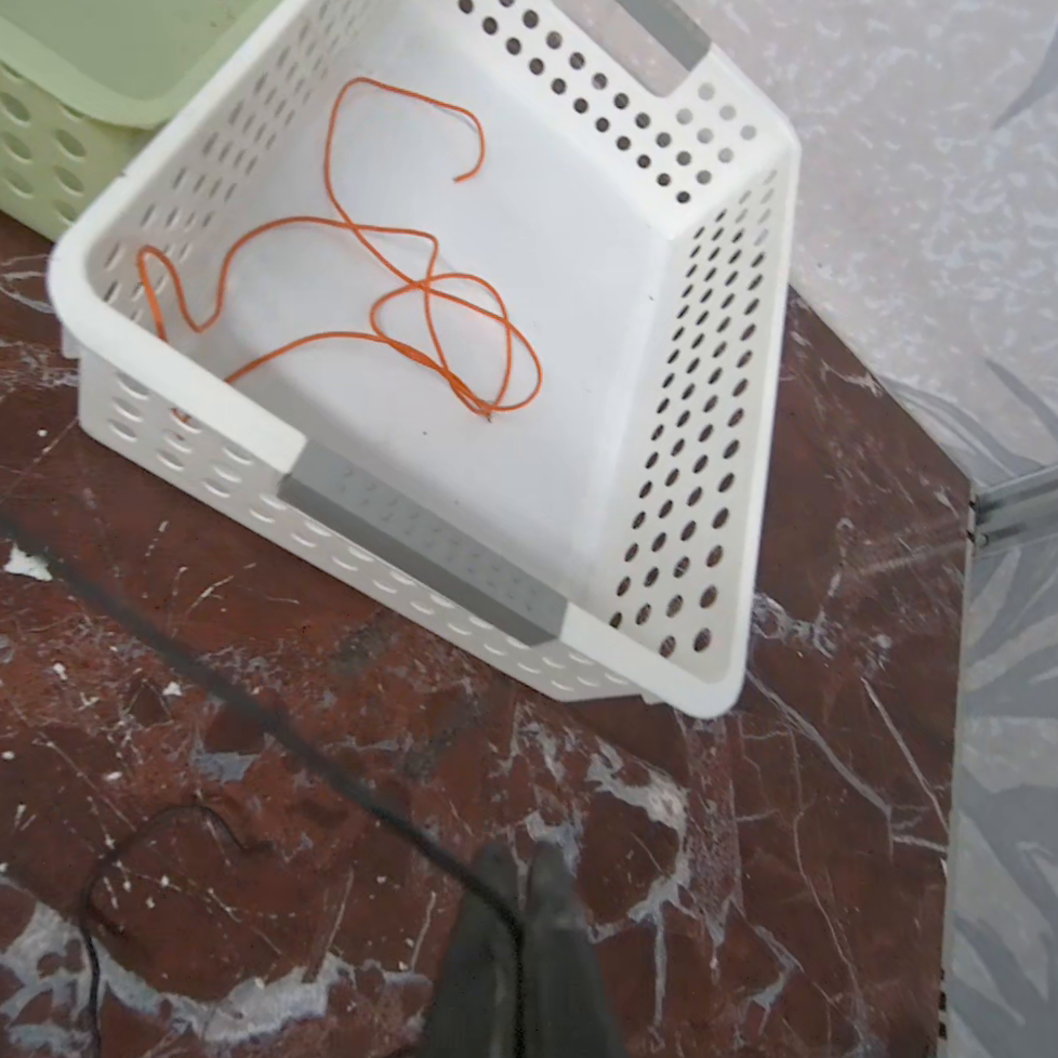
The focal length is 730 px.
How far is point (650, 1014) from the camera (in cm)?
26.0
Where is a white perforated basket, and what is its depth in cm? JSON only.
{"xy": [700, 430], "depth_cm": 30.4}
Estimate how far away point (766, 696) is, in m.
0.344
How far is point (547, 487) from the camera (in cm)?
31.3
